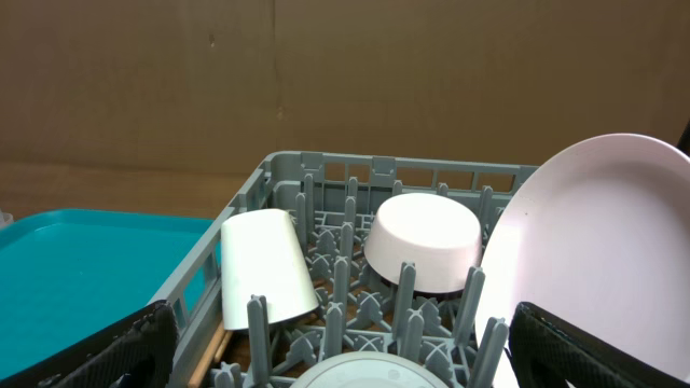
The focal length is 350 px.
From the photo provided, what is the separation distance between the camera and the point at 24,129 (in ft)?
2.088

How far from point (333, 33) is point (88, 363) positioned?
21.20 inches

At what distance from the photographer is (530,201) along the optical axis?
0.294m

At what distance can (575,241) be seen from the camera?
0.257m

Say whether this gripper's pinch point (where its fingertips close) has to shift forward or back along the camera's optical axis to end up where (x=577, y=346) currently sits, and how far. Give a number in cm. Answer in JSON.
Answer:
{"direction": "back", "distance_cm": 2.6}

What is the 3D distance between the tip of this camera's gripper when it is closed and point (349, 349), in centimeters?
21.8

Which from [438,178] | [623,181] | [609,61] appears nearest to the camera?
[623,181]

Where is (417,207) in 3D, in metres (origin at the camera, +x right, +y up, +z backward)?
(0.074, -0.015, -0.343)

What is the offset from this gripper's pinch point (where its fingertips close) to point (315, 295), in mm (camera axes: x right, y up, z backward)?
(-21, -48, -186)

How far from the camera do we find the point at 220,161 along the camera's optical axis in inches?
24.90

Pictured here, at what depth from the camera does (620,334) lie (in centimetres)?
21.4

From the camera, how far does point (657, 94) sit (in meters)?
0.531

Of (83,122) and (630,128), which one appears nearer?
(630,128)

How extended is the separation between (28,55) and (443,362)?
76.4cm

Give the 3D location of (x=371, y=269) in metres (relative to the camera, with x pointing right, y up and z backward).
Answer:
(0.030, -0.079, -0.357)

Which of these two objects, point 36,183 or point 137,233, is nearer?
point 137,233

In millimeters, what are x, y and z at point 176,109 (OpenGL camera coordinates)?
(-284, 143, -597)

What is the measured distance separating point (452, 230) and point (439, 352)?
10.4 cm

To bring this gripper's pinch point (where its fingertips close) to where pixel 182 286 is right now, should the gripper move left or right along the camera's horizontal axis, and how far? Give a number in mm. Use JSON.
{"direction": "left", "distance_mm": 106}

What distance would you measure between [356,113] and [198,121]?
272mm

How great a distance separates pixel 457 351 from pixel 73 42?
70.5 centimetres

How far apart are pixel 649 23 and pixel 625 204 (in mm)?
444

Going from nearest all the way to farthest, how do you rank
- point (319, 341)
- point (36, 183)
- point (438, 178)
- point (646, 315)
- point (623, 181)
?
point (646, 315)
point (623, 181)
point (319, 341)
point (438, 178)
point (36, 183)

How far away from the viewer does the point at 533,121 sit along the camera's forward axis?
0.561 meters

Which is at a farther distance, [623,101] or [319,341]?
[623,101]

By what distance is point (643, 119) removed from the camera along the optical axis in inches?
21.56

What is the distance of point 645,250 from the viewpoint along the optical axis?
0.213m
